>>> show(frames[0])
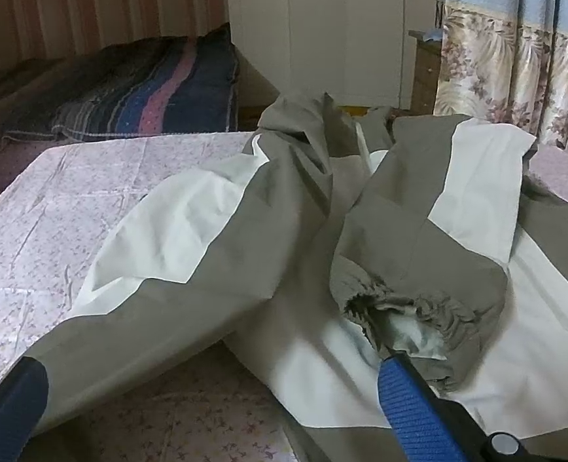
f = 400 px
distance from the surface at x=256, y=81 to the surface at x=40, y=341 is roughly 270.4 centimetres
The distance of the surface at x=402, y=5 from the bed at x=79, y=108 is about 220.2 centimetres.
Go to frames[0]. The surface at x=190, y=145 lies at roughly 61.1 centimetres from the camera.
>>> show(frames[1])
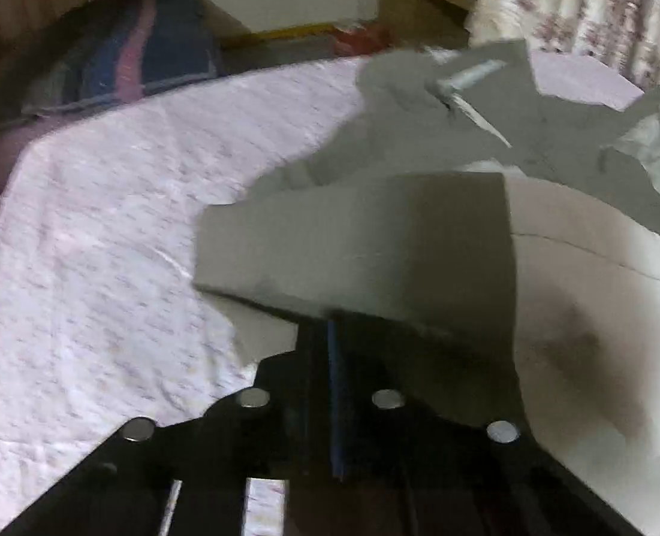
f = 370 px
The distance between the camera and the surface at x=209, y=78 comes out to 98.8 centimetres.
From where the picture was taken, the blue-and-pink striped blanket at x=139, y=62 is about 92.5 centimetres away.
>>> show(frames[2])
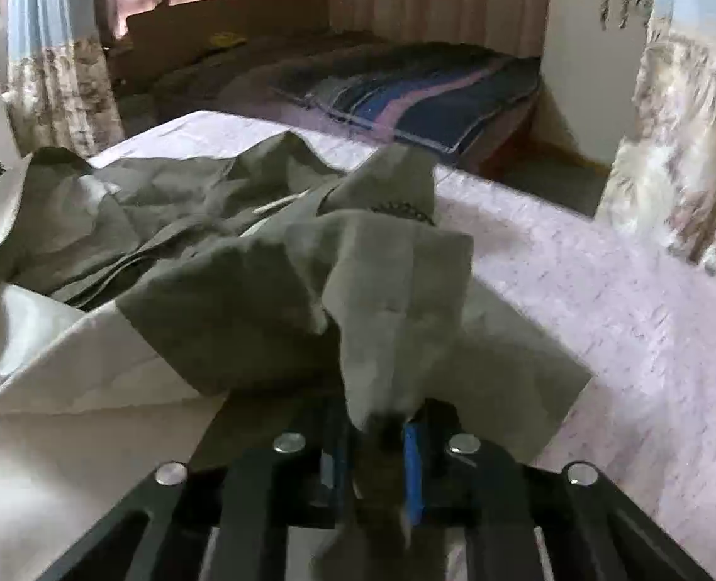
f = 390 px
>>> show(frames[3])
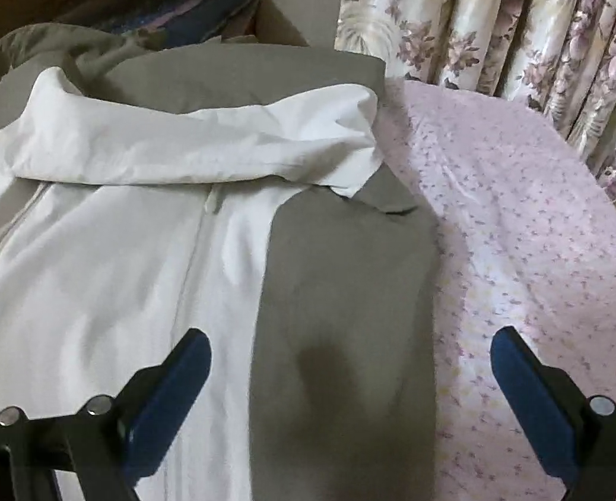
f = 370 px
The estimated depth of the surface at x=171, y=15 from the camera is 129.1 centimetres.
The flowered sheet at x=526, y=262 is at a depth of 21.4 centimetres.
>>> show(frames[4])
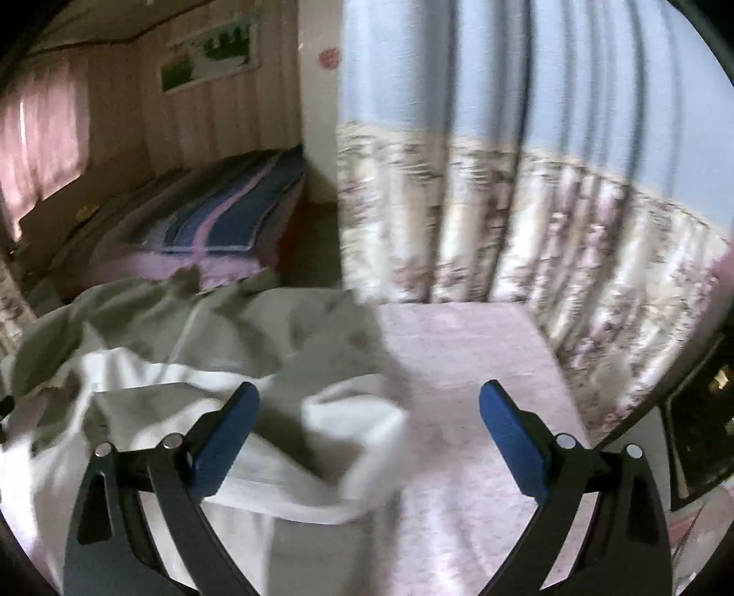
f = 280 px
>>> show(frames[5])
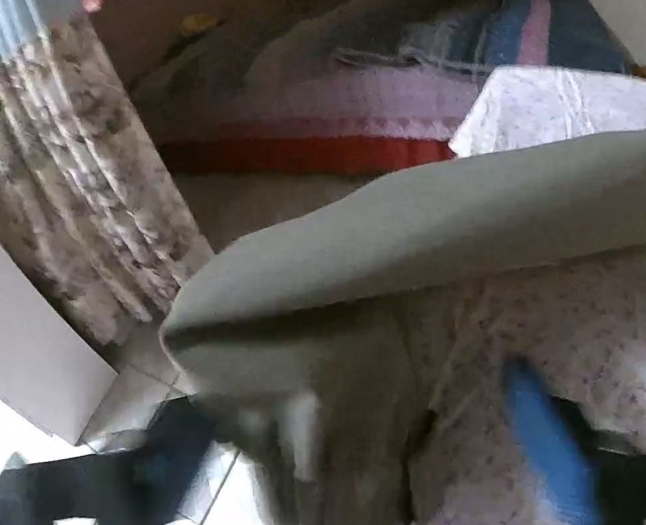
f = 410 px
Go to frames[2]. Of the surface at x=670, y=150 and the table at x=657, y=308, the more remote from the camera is the surface at x=670, y=150.
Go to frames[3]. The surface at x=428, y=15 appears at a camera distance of 34.0 centimetres.
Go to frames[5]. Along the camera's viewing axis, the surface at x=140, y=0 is 185.2 centimetres out.
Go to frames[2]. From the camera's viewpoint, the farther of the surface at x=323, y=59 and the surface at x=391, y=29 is the surface at x=391, y=29.
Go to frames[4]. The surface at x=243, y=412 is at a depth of 9.0 centimetres.
